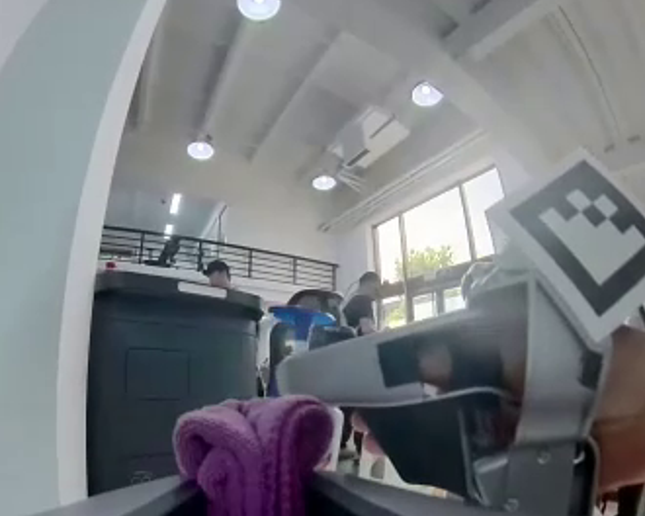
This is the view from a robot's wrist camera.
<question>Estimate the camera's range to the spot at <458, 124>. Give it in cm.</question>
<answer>Maybe 486.7cm.</answer>
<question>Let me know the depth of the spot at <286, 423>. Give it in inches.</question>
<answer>That's 3.3in.</answer>
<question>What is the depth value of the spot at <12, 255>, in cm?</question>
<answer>The camera is 24.9cm from the spot at <12, 255>.</answer>
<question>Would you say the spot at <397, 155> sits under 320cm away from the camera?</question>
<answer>No.</answer>
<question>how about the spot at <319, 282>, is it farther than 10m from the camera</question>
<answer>No.</answer>
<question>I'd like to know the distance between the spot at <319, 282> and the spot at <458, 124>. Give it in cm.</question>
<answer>That's roughly 441.8cm.</answer>
